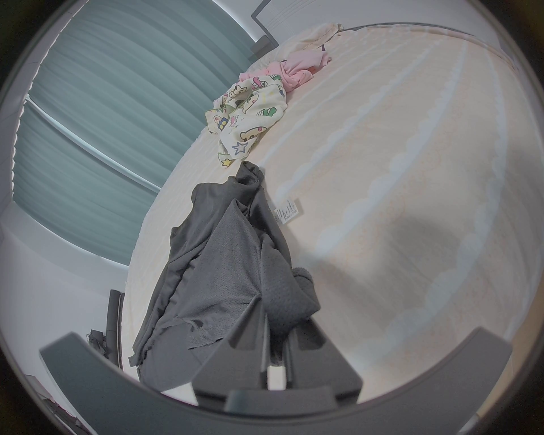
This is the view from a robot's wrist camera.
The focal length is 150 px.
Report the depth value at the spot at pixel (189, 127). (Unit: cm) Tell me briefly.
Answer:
Along the camera's viewing axis, the spot at pixel (189, 127) is 122.4 centimetres out.
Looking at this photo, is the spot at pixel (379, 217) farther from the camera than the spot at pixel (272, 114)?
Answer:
no
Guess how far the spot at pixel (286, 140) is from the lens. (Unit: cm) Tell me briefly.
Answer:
The spot at pixel (286, 140) lies at roughly 19.6 centimetres from the camera.
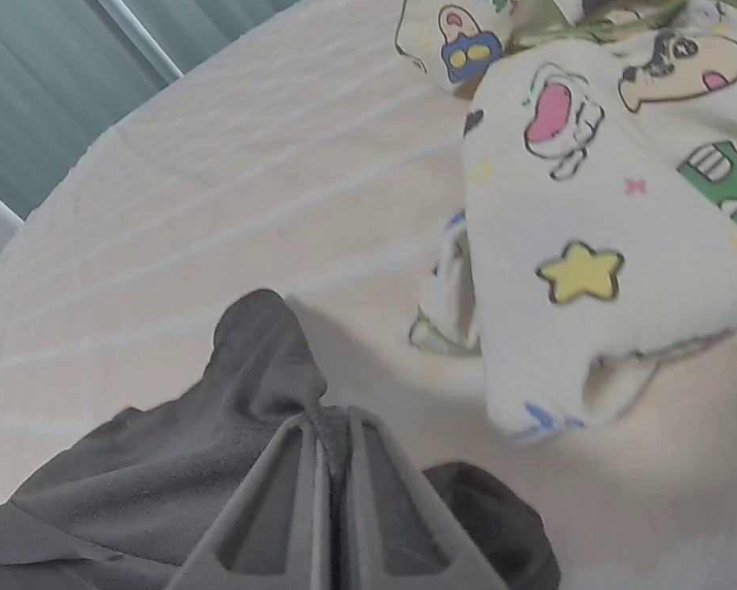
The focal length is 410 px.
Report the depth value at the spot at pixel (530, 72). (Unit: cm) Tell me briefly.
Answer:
Along the camera's viewing axis, the spot at pixel (530, 72) is 16.2 centimetres out.
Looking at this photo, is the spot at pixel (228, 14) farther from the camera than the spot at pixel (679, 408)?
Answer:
yes
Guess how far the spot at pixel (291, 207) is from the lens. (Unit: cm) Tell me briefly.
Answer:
The spot at pixel (291, 207) lies at roughly 28.2 centimetres from the camera.
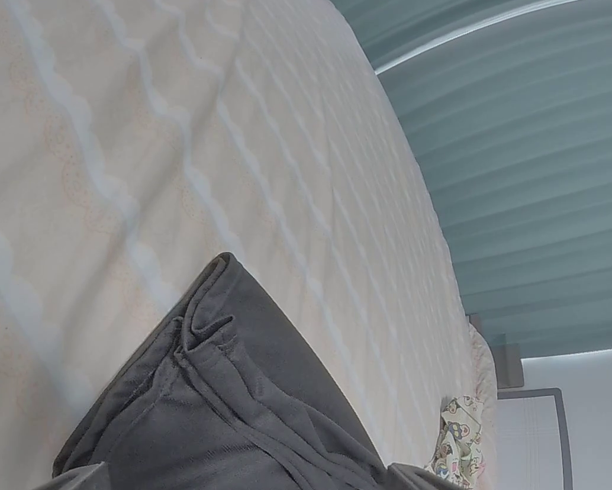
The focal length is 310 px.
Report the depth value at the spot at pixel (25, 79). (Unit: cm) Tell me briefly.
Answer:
Along the camera's viewing axis, the spot at pixel (25, 79) is 13.2 centimetres out.
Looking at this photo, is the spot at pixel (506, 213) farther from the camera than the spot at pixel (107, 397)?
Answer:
yes
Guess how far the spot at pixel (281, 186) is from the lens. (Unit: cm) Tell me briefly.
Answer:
The spot at pixel (281, 186) lies at roughly 32.7 centimetres from the camera.
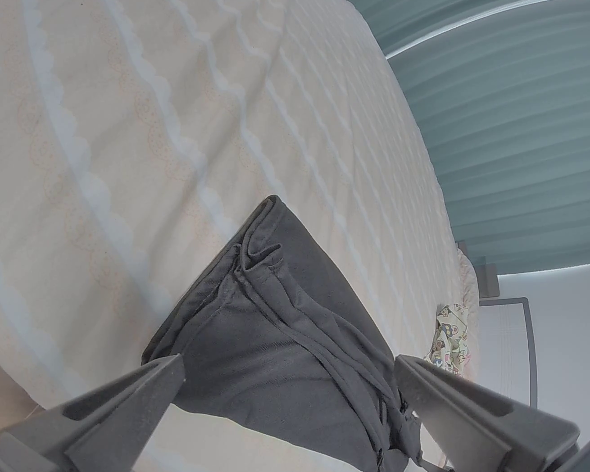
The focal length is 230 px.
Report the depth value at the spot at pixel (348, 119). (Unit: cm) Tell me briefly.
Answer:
Along the camera's viewing axis, the spot at pixel (348, 119) is 41.5 centimetres out.
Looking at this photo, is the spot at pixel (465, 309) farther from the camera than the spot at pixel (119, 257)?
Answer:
yes
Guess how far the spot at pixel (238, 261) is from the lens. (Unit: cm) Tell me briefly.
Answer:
The spot at pixel (238, 261) lies at roughly 18.1 centimetres from the camera.
